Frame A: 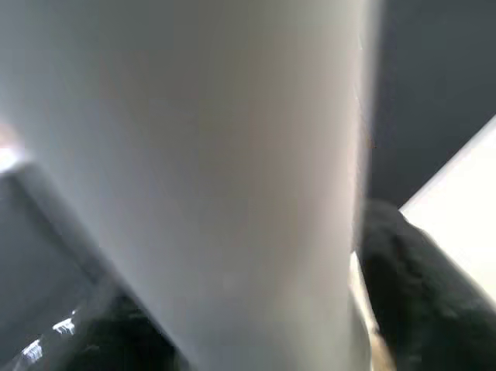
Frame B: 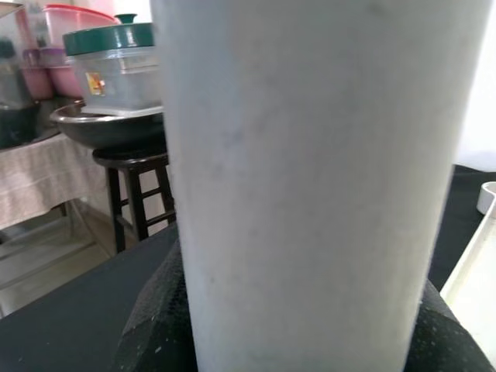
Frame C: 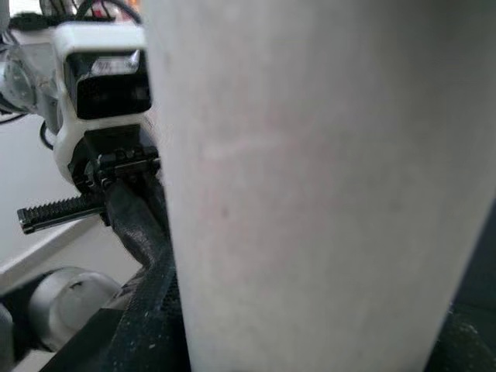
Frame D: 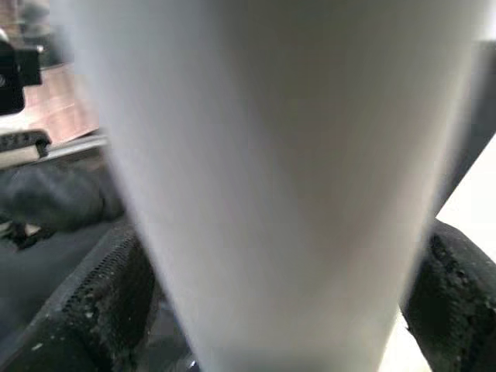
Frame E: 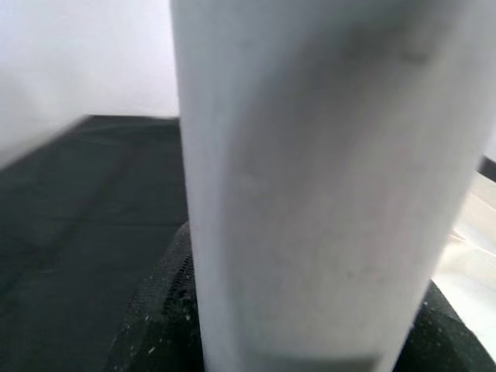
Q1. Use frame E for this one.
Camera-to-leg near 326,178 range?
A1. 0.046m

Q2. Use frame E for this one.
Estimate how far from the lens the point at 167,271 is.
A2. 0.067m

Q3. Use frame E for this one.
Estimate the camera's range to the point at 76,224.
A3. 0.309m

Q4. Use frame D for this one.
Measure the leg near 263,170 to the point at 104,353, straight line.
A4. 0.050m

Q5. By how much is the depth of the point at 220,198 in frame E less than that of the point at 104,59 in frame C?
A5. 0.082m

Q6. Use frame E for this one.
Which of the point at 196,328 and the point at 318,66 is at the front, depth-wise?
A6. the point at 318,66

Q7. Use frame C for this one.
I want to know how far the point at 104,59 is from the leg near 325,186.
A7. 0.127m

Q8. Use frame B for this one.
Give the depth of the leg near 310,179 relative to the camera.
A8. 0.048m

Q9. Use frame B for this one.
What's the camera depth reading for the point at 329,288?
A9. 0.055m

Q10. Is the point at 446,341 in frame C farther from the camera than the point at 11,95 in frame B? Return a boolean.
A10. false

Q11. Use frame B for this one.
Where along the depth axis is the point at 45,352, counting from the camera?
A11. 0.244m

